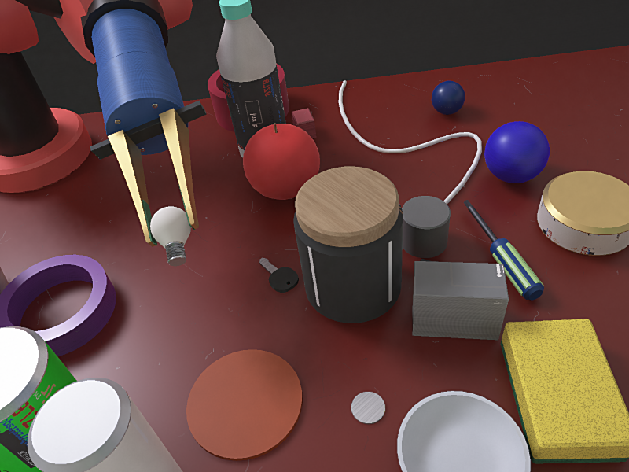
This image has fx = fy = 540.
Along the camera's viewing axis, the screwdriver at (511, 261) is 46.9 centimeters out.
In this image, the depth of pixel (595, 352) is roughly 39.0 centimeters.
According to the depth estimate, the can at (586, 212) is 47.8 centimeters from the camera.
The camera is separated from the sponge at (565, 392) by 37.1 centimeters.
